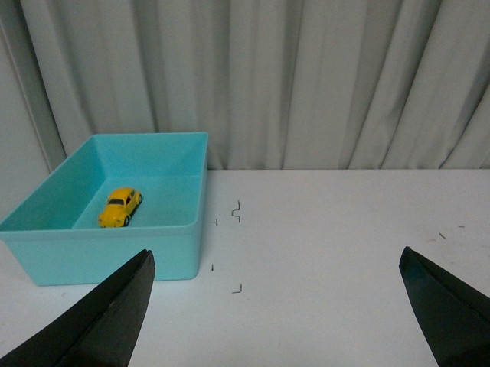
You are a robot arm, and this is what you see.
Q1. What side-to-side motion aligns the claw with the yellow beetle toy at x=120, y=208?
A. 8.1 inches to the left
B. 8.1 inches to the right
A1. A.

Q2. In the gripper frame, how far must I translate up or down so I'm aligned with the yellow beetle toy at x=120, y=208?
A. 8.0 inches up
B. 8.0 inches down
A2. B.

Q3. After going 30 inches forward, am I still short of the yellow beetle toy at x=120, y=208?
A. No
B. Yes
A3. A.

